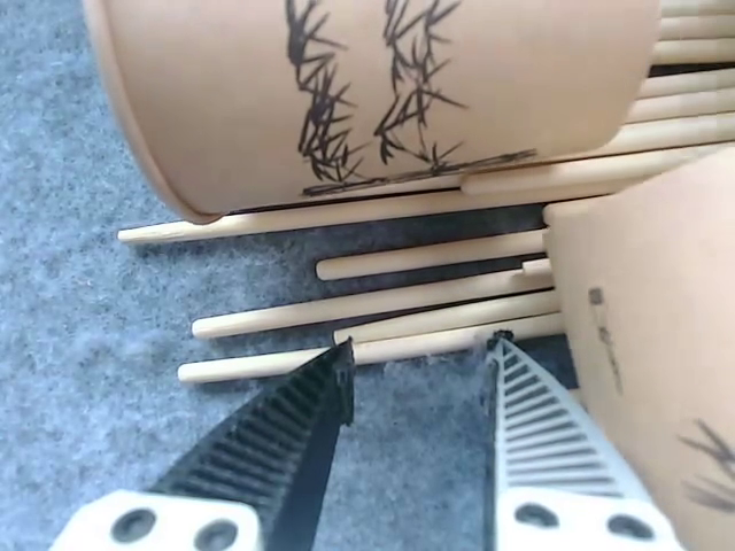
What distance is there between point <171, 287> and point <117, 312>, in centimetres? 1.9 cm
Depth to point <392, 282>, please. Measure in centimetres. 14.1 cm
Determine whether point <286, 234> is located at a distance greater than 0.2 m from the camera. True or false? False
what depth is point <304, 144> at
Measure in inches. 3.5 in
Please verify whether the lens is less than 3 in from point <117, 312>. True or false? False
